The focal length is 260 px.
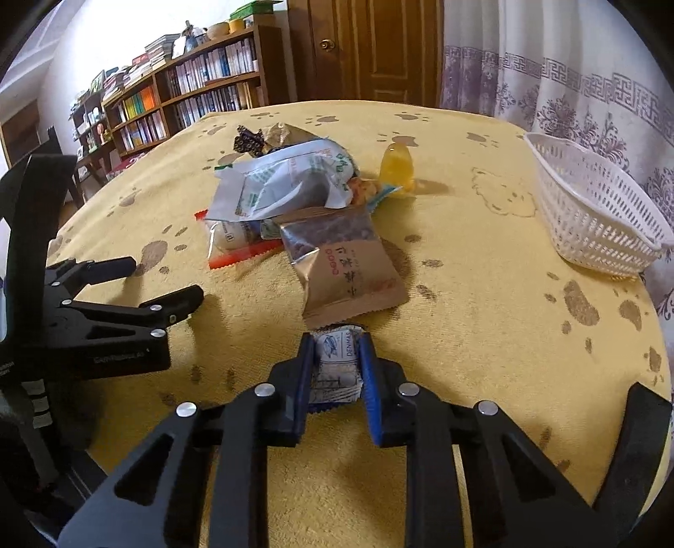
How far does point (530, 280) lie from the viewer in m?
0.152

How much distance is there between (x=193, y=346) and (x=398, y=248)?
0.509 feet

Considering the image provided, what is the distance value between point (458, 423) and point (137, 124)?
2327 millimetres

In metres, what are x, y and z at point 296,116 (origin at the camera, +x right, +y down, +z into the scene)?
(-0.074, -0.316, 0.437)

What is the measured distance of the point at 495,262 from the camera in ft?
0.546

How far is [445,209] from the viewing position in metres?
0.210

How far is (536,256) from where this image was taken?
167 mm

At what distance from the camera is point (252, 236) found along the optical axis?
0.595 feet

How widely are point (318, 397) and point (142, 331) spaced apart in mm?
88

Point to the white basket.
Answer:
[597, 210]

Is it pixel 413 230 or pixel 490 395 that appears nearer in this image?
pixel 490 395

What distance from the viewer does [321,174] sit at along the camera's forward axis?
0.517ft

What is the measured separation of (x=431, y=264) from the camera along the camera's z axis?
0.170 meters

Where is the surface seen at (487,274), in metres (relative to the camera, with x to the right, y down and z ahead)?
(0.108, -0.002, 0.160)

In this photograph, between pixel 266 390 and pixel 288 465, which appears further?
pixel 288 465

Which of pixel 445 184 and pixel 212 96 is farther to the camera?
pixel 212 96

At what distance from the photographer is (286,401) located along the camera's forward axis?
7.3 cm

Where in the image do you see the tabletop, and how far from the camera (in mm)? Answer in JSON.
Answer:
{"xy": [484, 337], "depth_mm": 131}

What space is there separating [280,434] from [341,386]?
50mm

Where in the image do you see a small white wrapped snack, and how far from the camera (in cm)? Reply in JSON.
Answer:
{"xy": [337, 358], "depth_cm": 11.2}
